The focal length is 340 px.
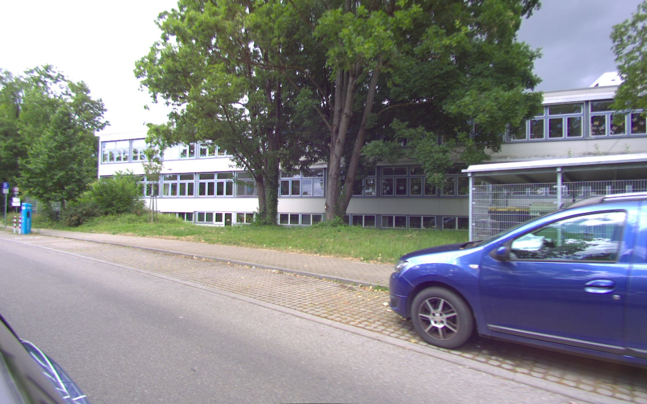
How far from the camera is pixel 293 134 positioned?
23.4 metres

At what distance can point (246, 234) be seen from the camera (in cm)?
1474

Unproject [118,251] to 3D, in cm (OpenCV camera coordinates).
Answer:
(-677, 169, 1139)

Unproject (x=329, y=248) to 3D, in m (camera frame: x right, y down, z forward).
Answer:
(0.33, 1.44, 10.47)

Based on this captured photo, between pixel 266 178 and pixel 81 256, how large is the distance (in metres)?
10.1

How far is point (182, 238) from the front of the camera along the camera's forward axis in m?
14.7

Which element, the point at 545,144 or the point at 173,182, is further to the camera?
the point at 173,182

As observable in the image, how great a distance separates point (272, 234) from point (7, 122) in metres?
45.9

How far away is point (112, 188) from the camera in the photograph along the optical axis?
2535 cm

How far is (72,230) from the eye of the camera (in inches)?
825

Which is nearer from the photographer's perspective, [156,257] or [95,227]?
[156,257]

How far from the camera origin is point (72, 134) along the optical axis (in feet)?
77.9

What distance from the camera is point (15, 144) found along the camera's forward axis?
40.8m

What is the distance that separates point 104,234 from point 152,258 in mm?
11154

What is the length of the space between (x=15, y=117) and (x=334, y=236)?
5054 cm

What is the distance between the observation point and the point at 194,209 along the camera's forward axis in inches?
1339

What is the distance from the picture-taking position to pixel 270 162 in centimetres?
1960

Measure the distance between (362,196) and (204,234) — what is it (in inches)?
611

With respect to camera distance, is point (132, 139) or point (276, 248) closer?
point (276, 248)

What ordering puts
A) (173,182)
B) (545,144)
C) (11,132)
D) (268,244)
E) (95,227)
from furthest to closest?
(11,132), (173,182), (545,144), (95,227), (268,244)

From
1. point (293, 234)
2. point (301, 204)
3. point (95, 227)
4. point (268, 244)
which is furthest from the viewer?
point (301, 204)

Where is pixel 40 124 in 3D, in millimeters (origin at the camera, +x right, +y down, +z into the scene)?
(-39707, -10645, 47961)

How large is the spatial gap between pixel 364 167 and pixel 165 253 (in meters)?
11.6
